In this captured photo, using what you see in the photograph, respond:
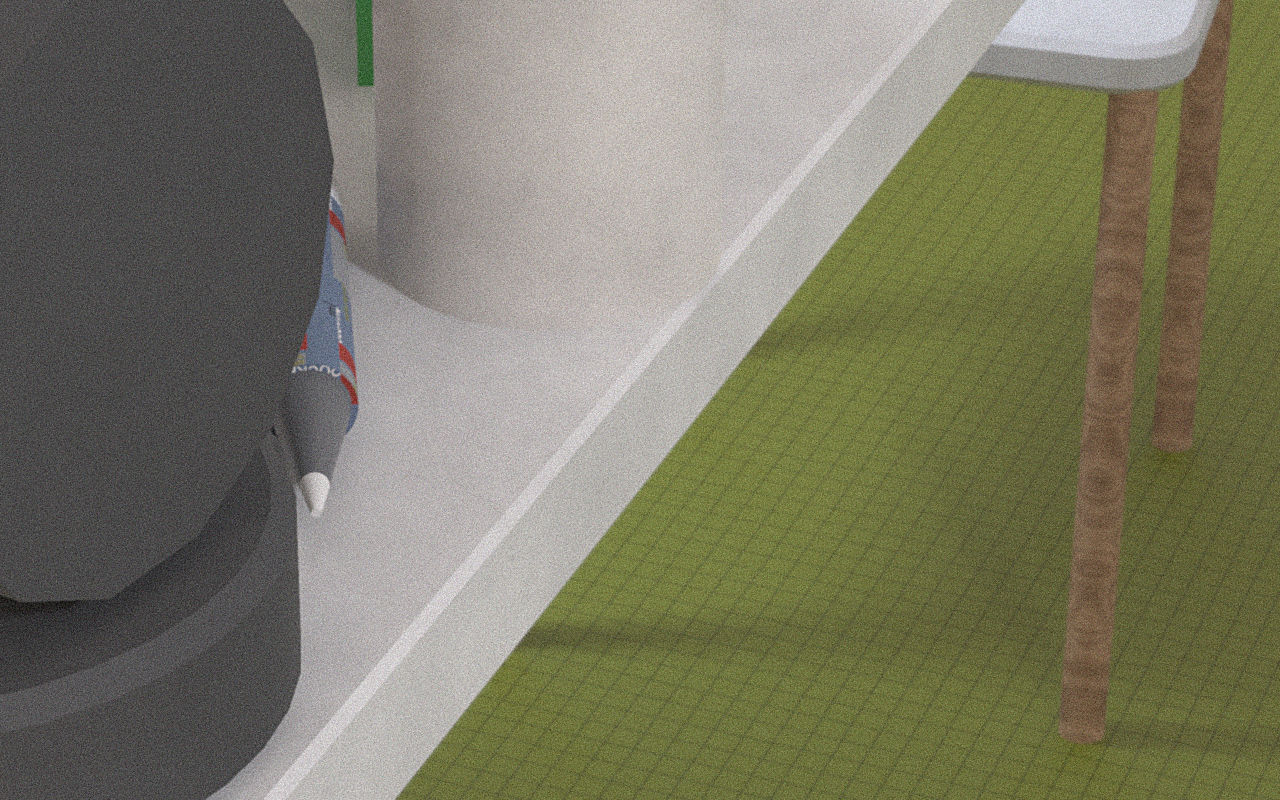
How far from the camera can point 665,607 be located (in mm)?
2436

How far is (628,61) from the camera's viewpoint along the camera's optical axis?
2.369 ft

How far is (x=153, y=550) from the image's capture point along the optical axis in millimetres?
584

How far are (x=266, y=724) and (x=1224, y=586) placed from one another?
75.36 inches

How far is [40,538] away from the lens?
1.826 ft

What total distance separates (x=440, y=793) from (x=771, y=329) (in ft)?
2.11

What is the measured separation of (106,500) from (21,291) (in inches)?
1.77

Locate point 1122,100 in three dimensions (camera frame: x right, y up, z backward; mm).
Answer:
(268, 167, -2102)

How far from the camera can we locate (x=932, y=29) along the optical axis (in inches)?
35.08

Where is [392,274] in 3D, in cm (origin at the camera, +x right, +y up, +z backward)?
(-5.0, 2.5, -76.1)

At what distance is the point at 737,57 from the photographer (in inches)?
34.11

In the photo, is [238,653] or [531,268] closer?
[238,653]

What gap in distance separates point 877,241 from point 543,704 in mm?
701

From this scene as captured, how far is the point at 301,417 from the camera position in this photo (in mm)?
684

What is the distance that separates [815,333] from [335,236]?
80.21 inches

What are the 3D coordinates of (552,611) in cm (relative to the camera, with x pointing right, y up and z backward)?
(-5.6, -13.6, -243.0)

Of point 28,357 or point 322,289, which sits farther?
point 322,289

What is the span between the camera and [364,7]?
0.84 meters

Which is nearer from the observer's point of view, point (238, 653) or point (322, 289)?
point (238, 653)

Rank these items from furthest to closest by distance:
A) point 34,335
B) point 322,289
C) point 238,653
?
1. point 322,289
2. point 238,653
3. point 34,335

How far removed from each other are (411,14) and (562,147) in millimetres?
39

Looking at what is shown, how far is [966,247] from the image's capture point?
114.40 inches

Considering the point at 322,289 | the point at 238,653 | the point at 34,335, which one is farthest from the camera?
the point at 322,289
